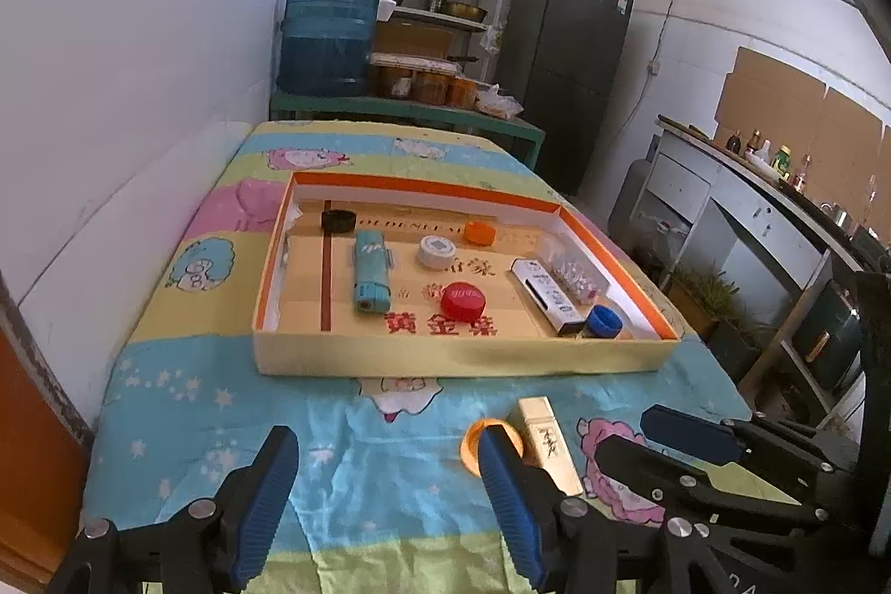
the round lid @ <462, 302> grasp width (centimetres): 3.0
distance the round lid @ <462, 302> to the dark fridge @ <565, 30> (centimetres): 213.8
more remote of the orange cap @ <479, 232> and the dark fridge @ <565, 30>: dark fridge
